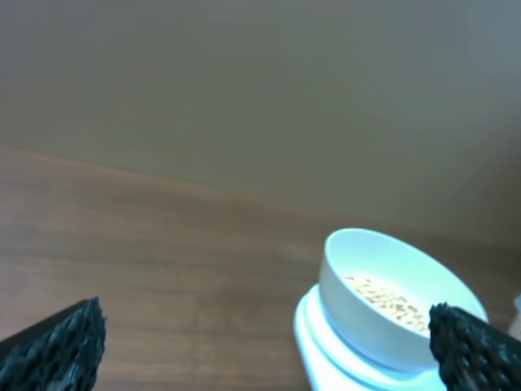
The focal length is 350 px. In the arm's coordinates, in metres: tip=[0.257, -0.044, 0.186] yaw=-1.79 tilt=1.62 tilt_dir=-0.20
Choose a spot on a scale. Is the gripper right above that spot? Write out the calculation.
Scale: pixel (339, 369)
Spot straight below the gripper: below the picture
Offset right in the picture ≈ 0.115 m
Offset up in the picture ≈ 0.158 m
Picture right, in the arm's axes = (cos(yaw), sin(yaw)) = (cos(-1.79), sin(-1.79)) = (-0.217, -0.976)
Picture up, in the arm's axes = (-sin(yaw), cos(yaw)) = (0.976, -0.217)
Move = offset right × picture right + offset up × picture up = 0.115 × (-0.217, -0.976) + 0.158 × (0.976, -0.217) = (0.129, -0.147) m
New position = tip + move = (0.257, -0.044) + (0.129, -0.147) = (0.386, -0.191) m
Distance to move = √(0.129² + (-0.147)²) = 0.196 m
Lined up (within 0.02 m)? 0.196 ≥ 0.02, so no
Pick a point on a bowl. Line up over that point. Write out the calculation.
Bowl: pixel (364, 253)
Spot straight below the gripper: below the picture
Offset right in the picture ≈ 0.148 m
Offset up in the picture ≈ 0.288 m
Picture right, in the arm's axes = (cos(yaw), sin(yaw)) = (cos(-1.79), sin(-1.79)) = (-0.217, -0.976)
Picture up, in the arm's axes = (-sin(yaw), cos(yaw)) = (0.976, -0.217)
Move = offset right × picture right + offset up × picture up = 0.148 × (-0.217, -0.976) + 0.288 × (0.976, -0.217) = (0.249, -0.207) m
New position = tip + move = (0.257, -0.044) + (0.249, -0.207) = (0.506, -0.251) m
Distance to move = √(0.249² + (-0.207)²) = 0.324 m
Lined up to begin with (within 0.02 m)? 0.324 ≥ 0.02, so no
